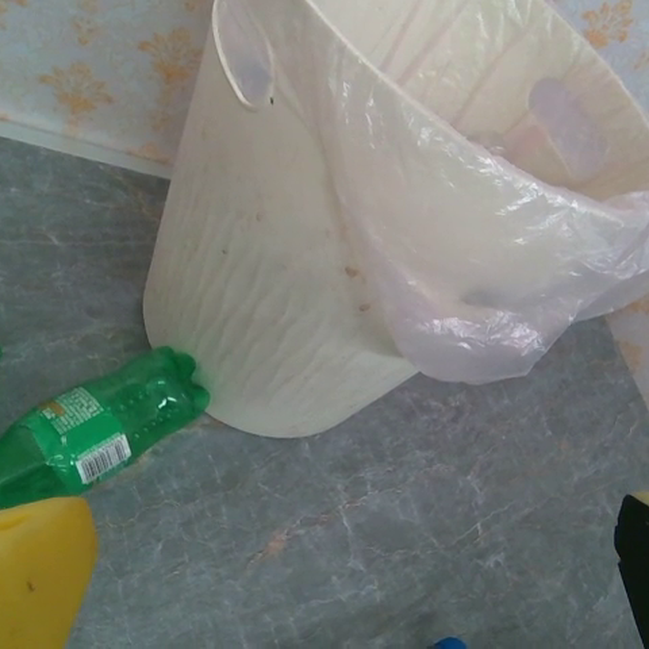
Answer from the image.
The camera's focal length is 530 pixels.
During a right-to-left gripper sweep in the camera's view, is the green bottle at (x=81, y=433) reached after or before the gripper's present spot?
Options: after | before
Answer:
after
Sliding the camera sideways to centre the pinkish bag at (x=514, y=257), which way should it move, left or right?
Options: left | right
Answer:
right
